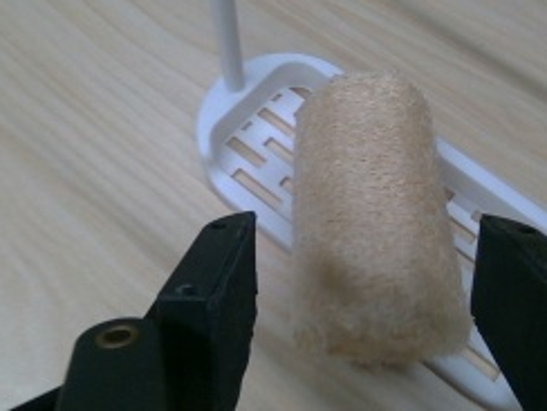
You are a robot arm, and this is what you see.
longest extent of the sponge at [379, 308]: 8.3 cm
the sponge at [379, 308] width estimate: 4.2 cm
